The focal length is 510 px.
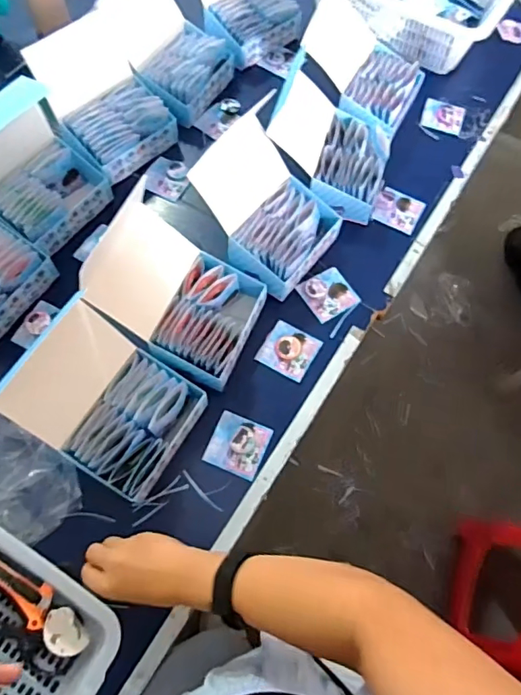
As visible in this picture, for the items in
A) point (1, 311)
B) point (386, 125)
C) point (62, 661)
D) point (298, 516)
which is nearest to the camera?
point (62, 661)

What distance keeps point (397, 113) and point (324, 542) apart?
98.9 centimetres

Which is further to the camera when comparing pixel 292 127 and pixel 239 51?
pixel 239 51

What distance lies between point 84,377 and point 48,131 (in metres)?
0.39

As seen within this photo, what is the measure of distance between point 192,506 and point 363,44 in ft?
2.58

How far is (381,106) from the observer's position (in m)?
0.81

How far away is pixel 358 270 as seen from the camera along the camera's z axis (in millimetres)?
756

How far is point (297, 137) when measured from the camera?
28.63 inches

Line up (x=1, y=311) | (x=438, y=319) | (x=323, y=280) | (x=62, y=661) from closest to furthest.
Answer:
(x=62, y=661)
(x=1, y=311)
(x=323, y=280)
(x=438, y=319)

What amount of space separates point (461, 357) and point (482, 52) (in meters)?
0.81

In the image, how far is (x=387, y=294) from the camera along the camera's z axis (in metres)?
0.75

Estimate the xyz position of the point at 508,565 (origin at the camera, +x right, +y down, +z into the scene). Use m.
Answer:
(0.609, 0.535, 1.260)

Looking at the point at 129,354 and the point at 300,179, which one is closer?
the point at 129,354

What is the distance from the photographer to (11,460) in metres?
0.61

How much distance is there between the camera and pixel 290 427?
25.49 inches

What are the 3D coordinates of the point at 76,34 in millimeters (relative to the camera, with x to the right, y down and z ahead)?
(-260, -442, 714)

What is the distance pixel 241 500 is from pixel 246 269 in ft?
0.99

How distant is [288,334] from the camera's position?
2.302 ft

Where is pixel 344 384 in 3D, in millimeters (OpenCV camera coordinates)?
(233, 103, 1422)

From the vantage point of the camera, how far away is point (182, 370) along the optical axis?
634mm

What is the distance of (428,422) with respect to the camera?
144.3 cm

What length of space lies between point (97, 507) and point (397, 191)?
2.102 feet

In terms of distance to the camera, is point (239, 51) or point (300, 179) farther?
point (239, 51)
